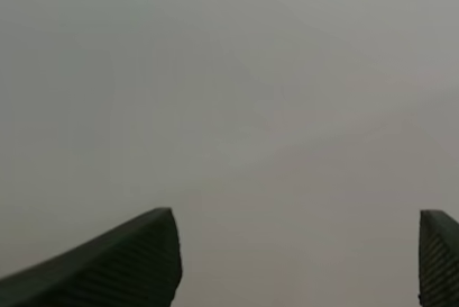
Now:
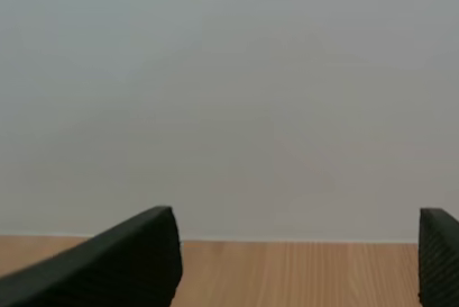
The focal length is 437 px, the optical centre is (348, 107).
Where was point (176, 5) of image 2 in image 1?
[63, 203]
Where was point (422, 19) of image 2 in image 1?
[323, 252]
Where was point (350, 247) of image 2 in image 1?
out of view
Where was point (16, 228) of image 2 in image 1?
out of view
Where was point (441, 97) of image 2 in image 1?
out of view
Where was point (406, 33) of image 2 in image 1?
[305, 260]
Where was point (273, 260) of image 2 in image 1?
out of view
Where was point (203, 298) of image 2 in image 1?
out of view
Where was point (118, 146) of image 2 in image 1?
out of view
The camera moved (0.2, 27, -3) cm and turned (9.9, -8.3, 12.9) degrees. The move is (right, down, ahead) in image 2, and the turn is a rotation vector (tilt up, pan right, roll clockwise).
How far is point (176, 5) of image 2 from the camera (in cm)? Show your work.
Match in image 1: (63, 203)
Lens distortion: small
With the camera's turn undone = (63, 203) rotated by (-9.9, 8.3, -12.9) degrees = (166, 330)
Disparity in y = 330 − 5 = 325 px
Pixels from centre = 330 − 107 = 223 px
Depth = (focal length × move down − pixels from centre × move ahead) / disparity = (437 × 27 − 223 × (-3)) / 325 = (11799 − (-669)) / 325 = 12468 / 325 = 38.4 cm
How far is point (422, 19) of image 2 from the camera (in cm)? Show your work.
Match in image 1: (323, 252)
Lens distortion: small
With the camera's turn undone = (323, 252) rotated by (-9.9, 8.3, -12.9) degrees = (432, 338)
Disparity in y = 338 − 19 = 319 px
Pixels from centre = 338 − 107 = 231 px
Depth = (focal length × move down − pixels from centre × move ahead) / disparity = (437 × 27 − 231 × (-3)) / 319 = (11799 − (-693)) / 319 = 12492 / 319 = 39.2 cm
